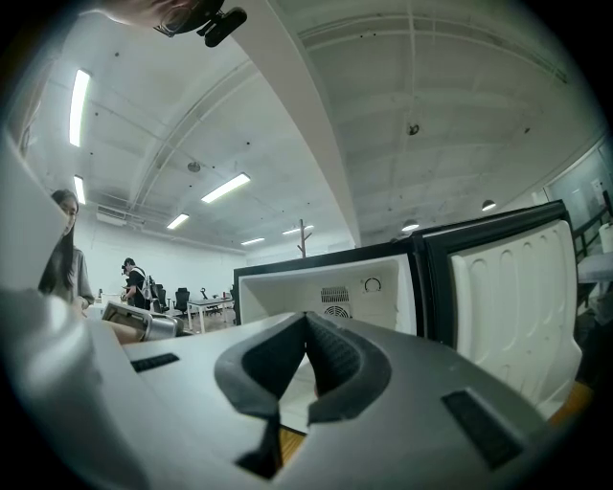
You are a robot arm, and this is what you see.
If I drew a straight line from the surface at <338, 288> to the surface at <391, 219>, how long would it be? Approx. 6.037 m
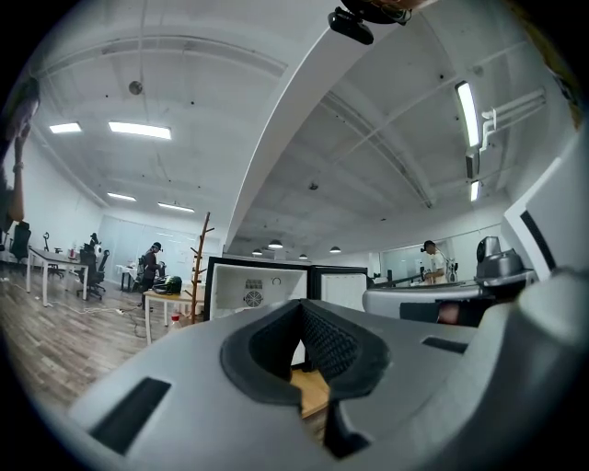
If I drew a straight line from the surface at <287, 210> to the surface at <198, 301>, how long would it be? Approx. 3.890 m
